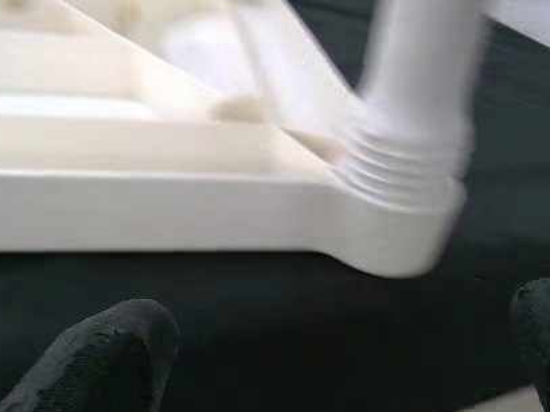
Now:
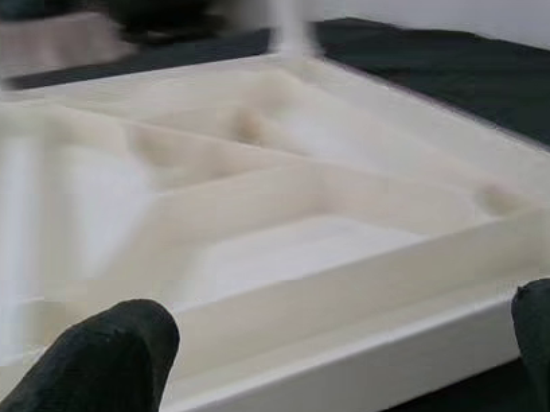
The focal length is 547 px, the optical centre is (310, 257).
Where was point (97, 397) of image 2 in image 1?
on the gripper
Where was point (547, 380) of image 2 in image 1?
on the gripper
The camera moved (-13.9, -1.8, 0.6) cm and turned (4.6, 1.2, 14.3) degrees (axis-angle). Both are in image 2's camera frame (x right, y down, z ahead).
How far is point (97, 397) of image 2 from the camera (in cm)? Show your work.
Match in image 1: it moves with the camera, so can't triangulate
Depth ≈ 7.0 cm
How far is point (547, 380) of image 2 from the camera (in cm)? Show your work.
Match in image 1: it moves with the camera, so can't triangulate
Depth ≈ 8.6 cm
